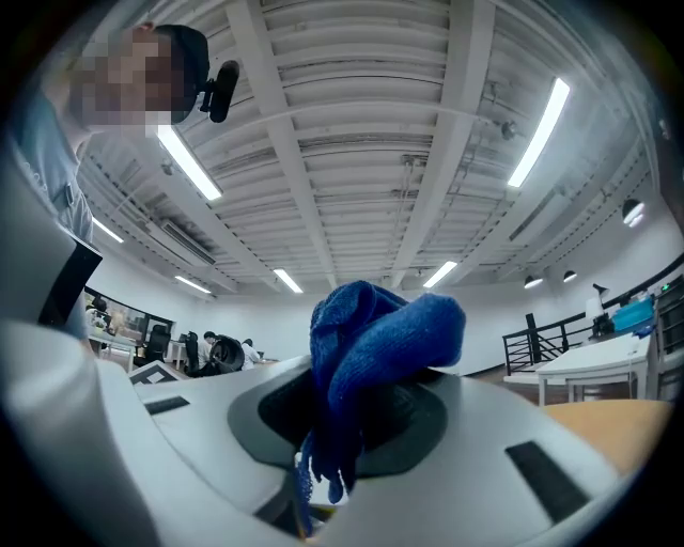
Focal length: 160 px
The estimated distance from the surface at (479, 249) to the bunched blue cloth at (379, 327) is 3.86 meters.
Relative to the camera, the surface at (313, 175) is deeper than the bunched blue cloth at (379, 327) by 1.61 meters.
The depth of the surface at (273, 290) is 4.15 meters.
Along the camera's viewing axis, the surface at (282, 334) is 3.64 meters out.
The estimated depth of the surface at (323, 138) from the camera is 1.31 meters.
